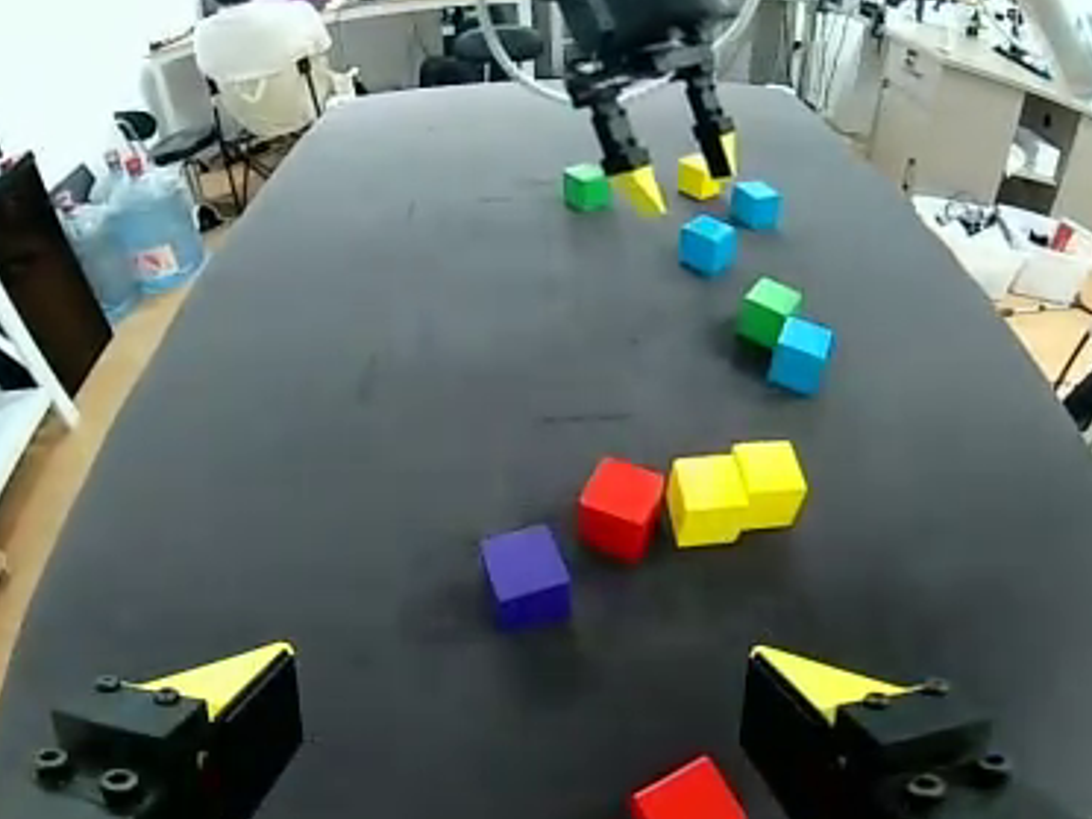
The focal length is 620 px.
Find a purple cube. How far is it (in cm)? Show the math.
Pixel: (526, 570)
Edge pixels: (516, 530), (539, 624)
Apparent span = √((539 - 516)² + (624 - 530)²) = 97 px
True span ≈ 4.1 cm
Distance = focal length · true span / apparent span = 620 · 4.1 / 97 = 26.2 cm
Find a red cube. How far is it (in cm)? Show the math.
Pixel: (617, 512)
Edge pixels: (604, 551), (633, 465)
Apparent span = √((633 - 604)² + (551 - 465)²) = 91 px
True span ≈ 4.1 cm
Distance = focal length · true span / apparent span = 620 · 4.1 / 91 = 27.9 cm
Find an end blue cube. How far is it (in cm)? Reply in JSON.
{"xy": [755, 198], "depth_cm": 45.9}
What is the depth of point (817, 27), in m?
2.03
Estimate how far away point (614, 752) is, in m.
0.22
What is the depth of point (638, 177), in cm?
37.7
